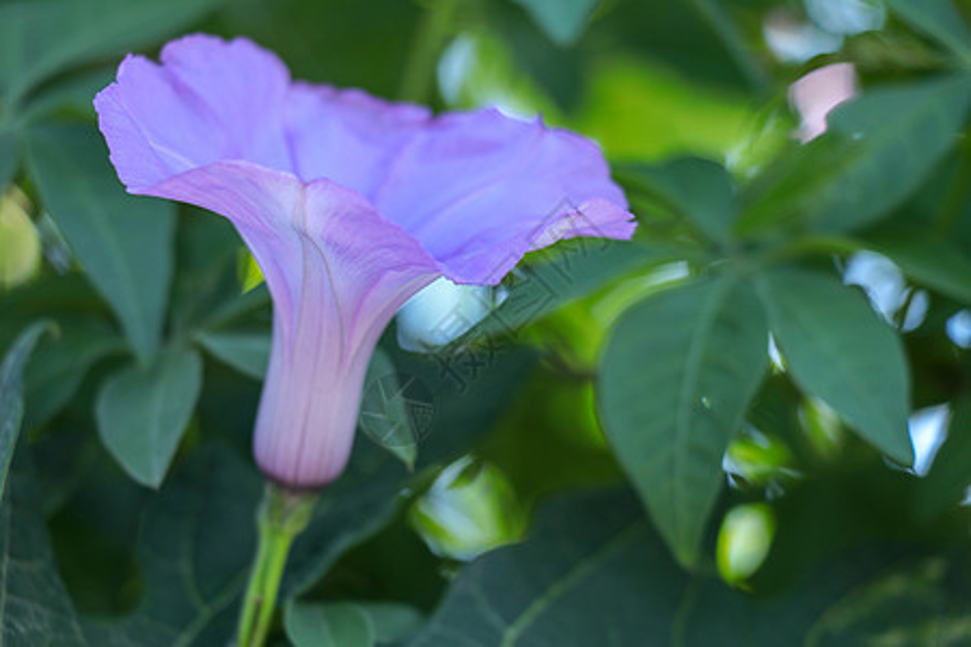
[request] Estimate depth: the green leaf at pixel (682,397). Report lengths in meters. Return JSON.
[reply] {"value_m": 0.308}
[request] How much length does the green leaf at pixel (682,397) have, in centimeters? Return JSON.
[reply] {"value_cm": 4.3}
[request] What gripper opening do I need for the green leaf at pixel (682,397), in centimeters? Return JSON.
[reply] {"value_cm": 2.3}
